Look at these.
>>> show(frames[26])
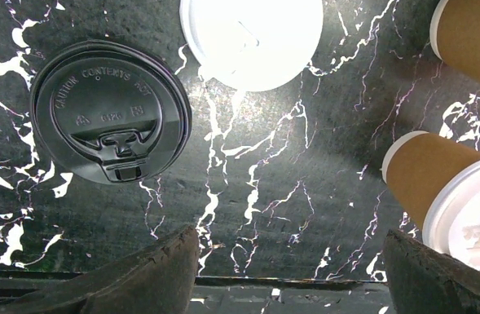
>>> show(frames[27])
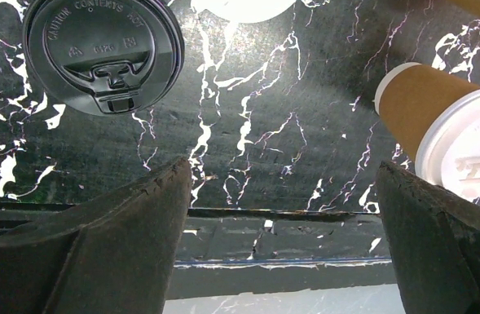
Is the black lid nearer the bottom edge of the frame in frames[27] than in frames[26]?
no
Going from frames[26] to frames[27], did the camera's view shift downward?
yes
